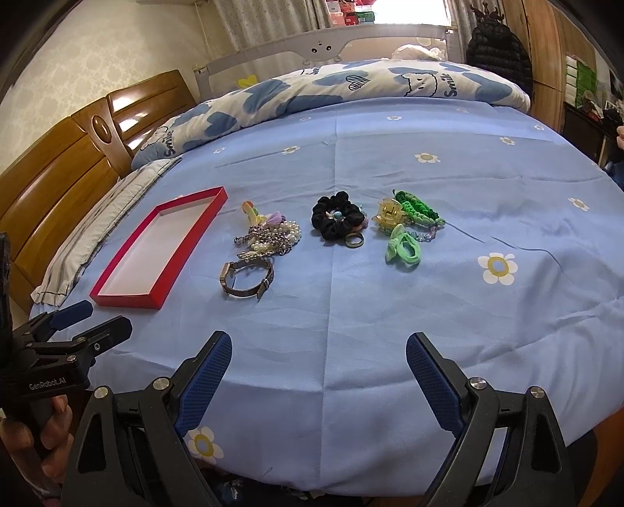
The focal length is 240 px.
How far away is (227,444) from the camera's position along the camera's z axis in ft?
0.481

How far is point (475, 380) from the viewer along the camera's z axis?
0.068 metres

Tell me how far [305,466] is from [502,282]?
0.235 m

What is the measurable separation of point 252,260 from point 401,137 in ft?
1.498

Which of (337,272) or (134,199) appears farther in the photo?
(134,199)

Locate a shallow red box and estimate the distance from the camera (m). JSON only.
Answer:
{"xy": [187, 238], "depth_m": 0.333}

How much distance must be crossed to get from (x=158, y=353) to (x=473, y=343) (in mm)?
313

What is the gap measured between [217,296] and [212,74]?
1.928 metres

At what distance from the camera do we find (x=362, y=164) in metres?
0.418

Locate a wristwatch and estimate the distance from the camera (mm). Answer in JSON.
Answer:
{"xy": [248, 279], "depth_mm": 272}

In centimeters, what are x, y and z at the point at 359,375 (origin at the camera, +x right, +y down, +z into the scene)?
(3.2, 8.1, 16.6)

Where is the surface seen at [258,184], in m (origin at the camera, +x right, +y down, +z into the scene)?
(-0.119, -0.170, 0.457)

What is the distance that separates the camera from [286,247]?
0.960ft

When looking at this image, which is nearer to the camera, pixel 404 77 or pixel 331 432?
pixel 331 432

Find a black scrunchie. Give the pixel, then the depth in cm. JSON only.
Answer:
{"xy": [337, 217], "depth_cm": 29.8}

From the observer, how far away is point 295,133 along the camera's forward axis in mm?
647

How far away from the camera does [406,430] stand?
131 mm

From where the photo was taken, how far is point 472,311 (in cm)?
17.8

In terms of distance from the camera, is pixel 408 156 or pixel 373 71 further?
pixel 373 71

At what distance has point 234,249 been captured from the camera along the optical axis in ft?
1.053
